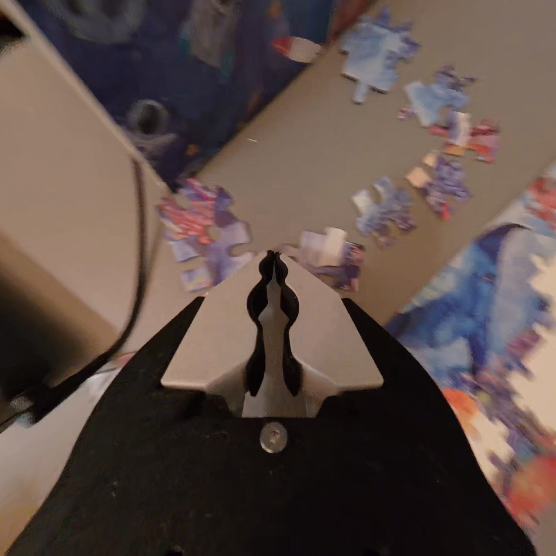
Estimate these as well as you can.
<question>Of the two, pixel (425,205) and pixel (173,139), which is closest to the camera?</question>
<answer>pixel (173,139)</answer>
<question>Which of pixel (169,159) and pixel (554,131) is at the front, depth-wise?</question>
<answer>pixel (169,159)</answer>
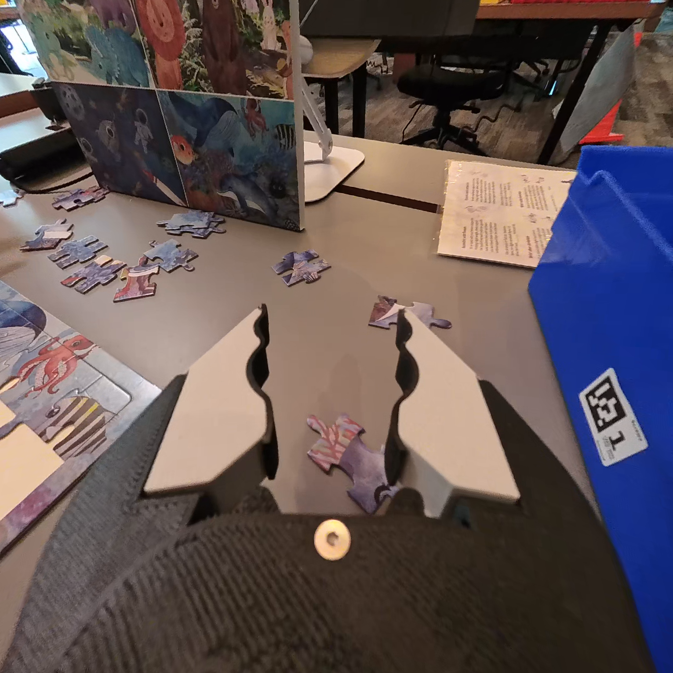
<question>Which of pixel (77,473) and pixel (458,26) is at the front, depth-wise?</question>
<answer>pixel (77,473)</answer>
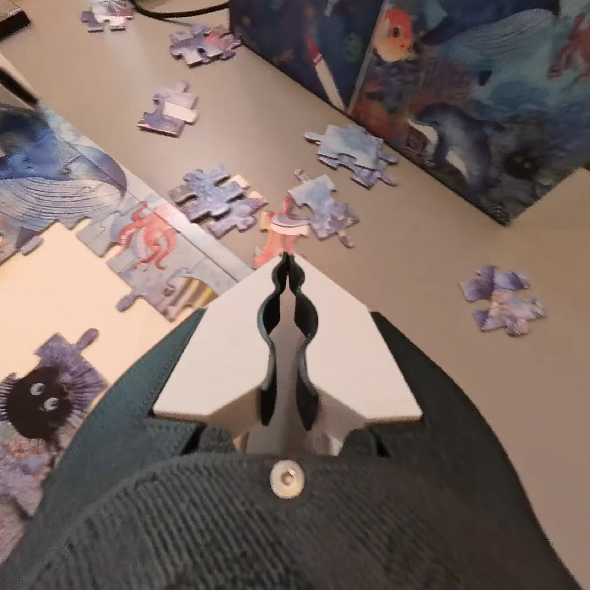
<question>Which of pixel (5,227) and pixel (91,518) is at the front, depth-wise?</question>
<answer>pixel (91,518)</answer>
